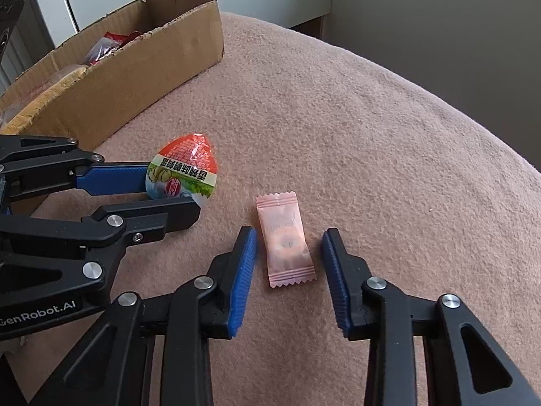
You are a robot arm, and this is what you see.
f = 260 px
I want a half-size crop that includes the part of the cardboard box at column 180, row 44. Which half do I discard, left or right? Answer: right
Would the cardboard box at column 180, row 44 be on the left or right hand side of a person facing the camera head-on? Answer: right
